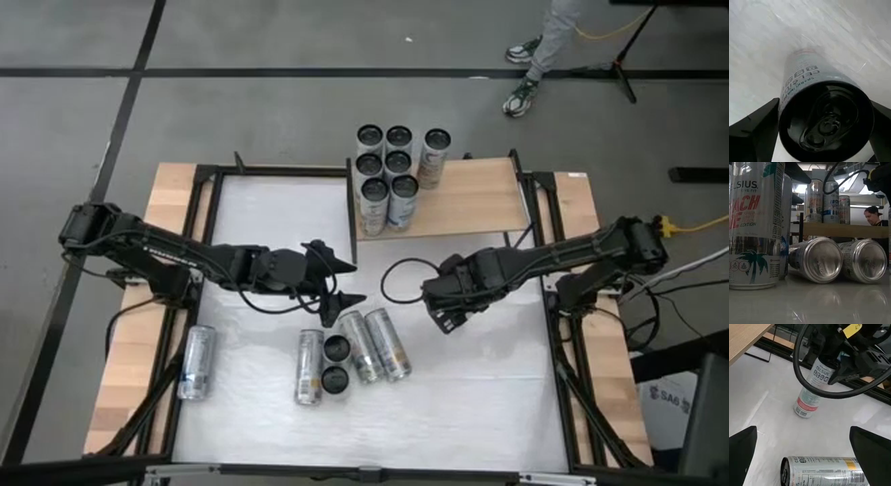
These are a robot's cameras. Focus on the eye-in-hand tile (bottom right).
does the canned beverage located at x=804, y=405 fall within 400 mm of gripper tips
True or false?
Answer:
True
